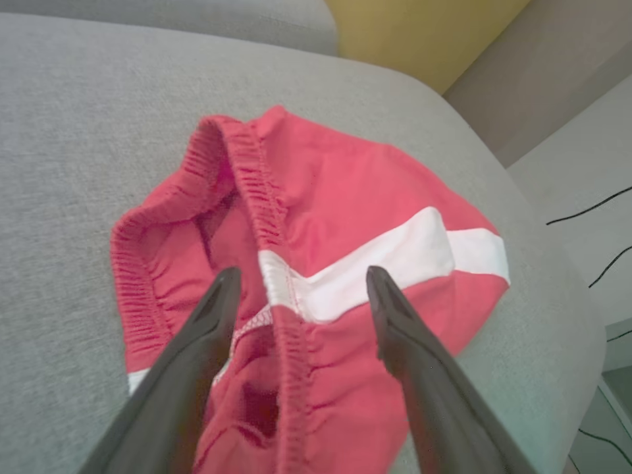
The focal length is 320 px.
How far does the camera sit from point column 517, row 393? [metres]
approximately 0.255 m
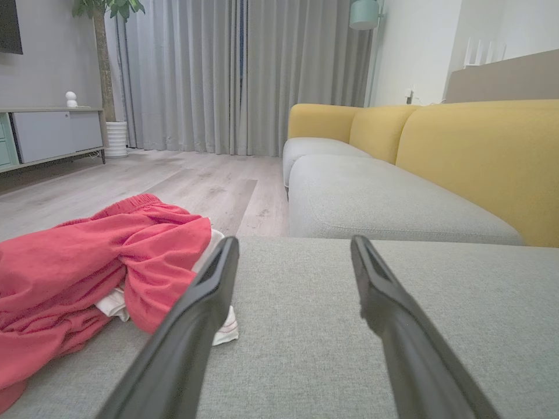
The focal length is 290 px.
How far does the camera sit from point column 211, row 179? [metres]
approximately 2.431 m
